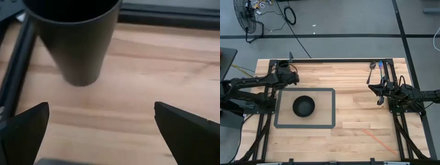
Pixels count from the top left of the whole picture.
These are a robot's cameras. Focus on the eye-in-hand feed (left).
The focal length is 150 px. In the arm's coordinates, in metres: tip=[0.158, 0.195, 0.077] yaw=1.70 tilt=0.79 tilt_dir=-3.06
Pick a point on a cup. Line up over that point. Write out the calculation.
Cup: at (80, 41)
Going straight down, the gripper lands at: (94, 128)
Error right in the picture ≈ -0.019 m
Error up in the picture ≈ 0.051 m
Picture right, in the arm's axes = (cos(yaw), sin(yaw)) = (cos(1.70), sin(1.70)) = (-0.129, 0.992)
Picture up, in the arm's axes = (-sin(yaw), cos(yaw)) = (-0.992, -0.129)
Move = error right * picture right + error up * picture up = -0.019 * (-0.129, 0.992) + 0.051 * (-0.992, -0.129) = (-0.048, -0.025) m
New position = tip + move = (0.158, 0.195) + (-0.048, -0.025) = (0.110, 0.170) m
Distance to move = sqrt((-0.048)^2 + (-0.025)^2) = 0.054 m
Lined up to begin with (within 0.02 m)? 0.054 >= 0.02, so no
